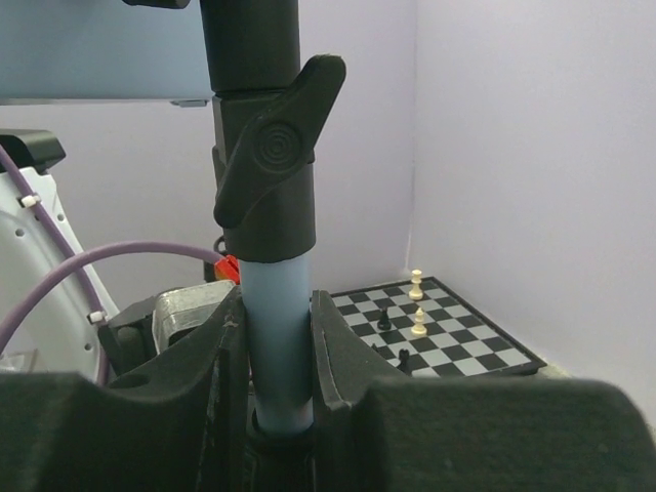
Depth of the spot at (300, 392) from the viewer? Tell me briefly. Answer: Close to 125 mm.
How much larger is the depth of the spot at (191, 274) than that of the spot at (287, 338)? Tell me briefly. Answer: The spot at (191, 274) is farther by 691 mm.
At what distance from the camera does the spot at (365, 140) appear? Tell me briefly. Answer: 884 mm.
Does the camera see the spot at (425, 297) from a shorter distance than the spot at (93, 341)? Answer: no
